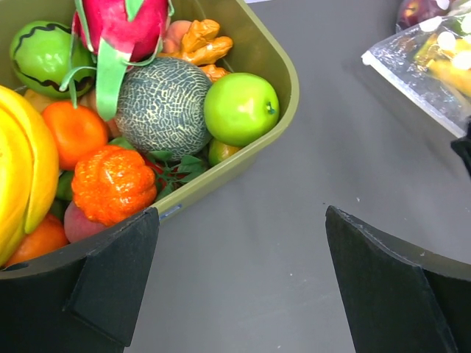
If I draw an arrow from the gripper to the banana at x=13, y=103, does it point right or left? left
Shifting my gaze from the green apple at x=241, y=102 to the banana in this shot, do my eyes move left or right? left
If this photo were flipped horizontally, which side of the netted melon would the green apple appear on, left or right? left
